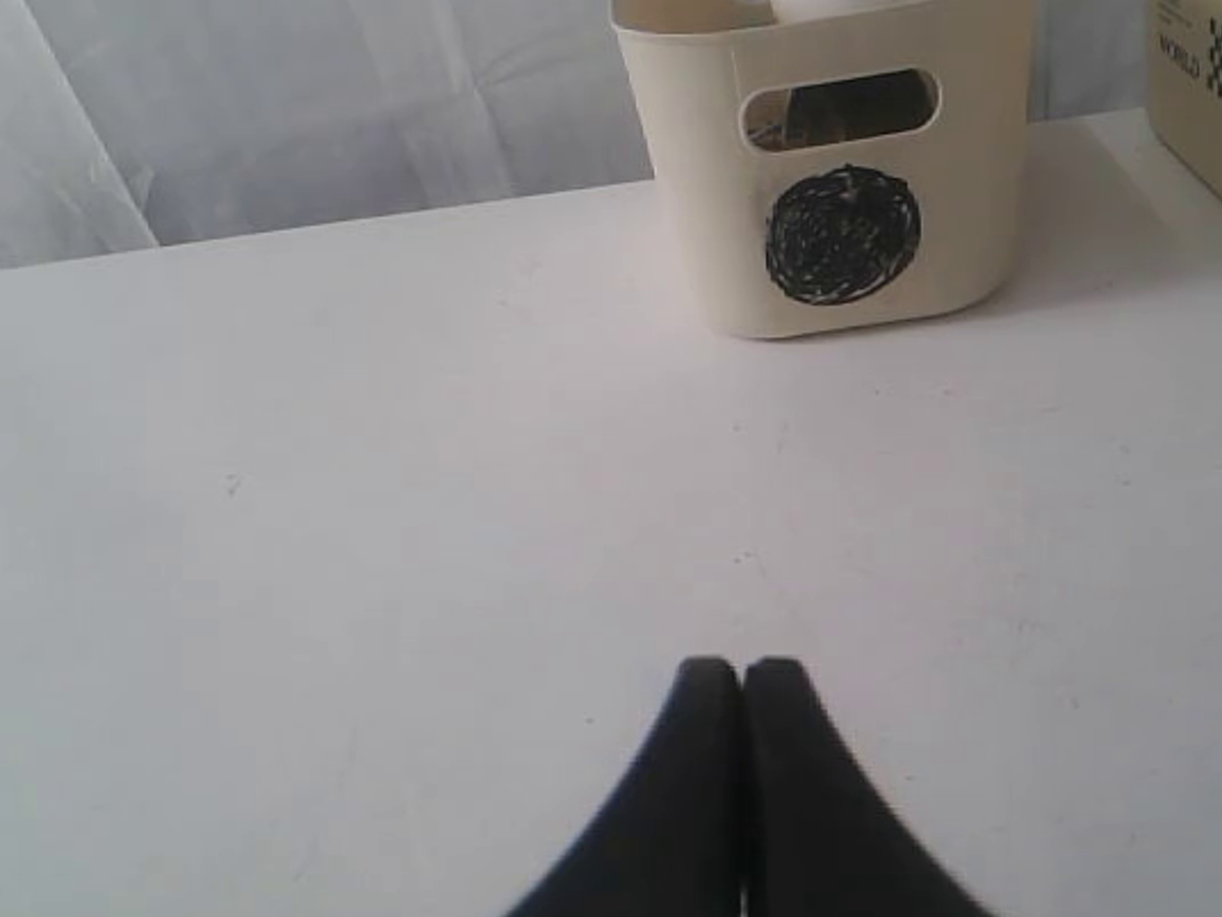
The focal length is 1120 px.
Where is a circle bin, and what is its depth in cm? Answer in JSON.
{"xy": [837, 158], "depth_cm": 45.0}
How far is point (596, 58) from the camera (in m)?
0.732
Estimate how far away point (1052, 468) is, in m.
0.411
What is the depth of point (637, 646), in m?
0.366
